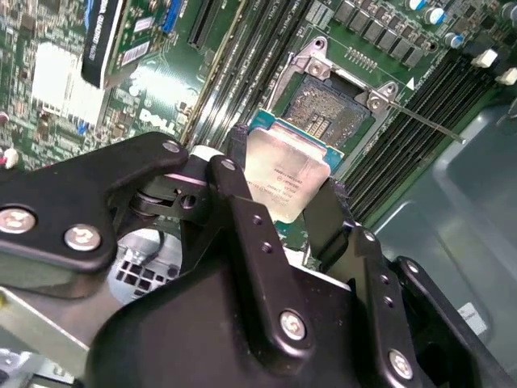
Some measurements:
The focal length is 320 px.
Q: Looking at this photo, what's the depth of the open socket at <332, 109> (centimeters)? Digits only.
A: 21.6
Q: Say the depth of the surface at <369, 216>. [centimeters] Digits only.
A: 26.2
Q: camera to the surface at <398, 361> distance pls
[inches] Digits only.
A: 2.6
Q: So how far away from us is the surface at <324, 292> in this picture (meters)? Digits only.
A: 0.085
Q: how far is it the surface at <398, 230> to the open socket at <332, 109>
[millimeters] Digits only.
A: 106
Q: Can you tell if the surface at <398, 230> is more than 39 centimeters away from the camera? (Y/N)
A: N
